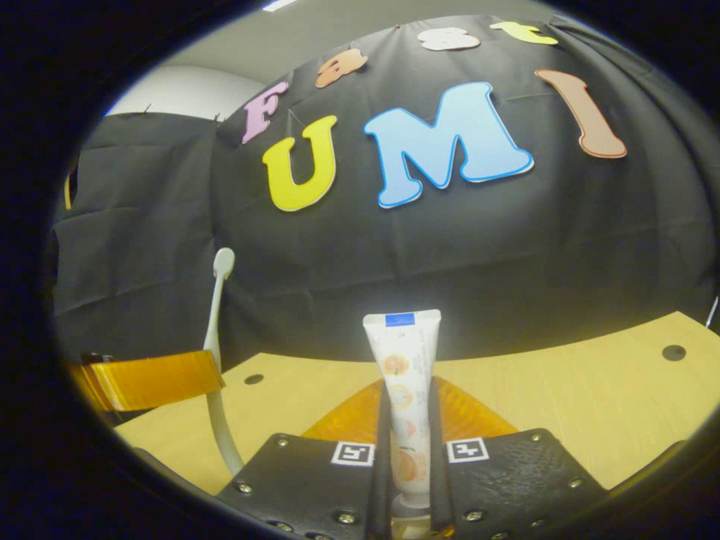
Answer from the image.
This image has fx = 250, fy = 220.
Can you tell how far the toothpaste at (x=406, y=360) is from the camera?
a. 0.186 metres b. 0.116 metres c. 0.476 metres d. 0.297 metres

b. 0.116 metres

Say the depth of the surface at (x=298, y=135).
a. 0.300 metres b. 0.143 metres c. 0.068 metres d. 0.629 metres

d. 0.629 metres

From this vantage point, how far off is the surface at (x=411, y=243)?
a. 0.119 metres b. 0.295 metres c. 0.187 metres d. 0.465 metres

d. 0.465 metres

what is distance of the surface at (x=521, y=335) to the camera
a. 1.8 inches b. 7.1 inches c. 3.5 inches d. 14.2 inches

d. 14.2 inches

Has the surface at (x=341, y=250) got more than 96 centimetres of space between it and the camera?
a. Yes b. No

b. No

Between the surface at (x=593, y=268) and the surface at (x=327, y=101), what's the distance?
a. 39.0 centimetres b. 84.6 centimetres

b. 84.6 centimetres

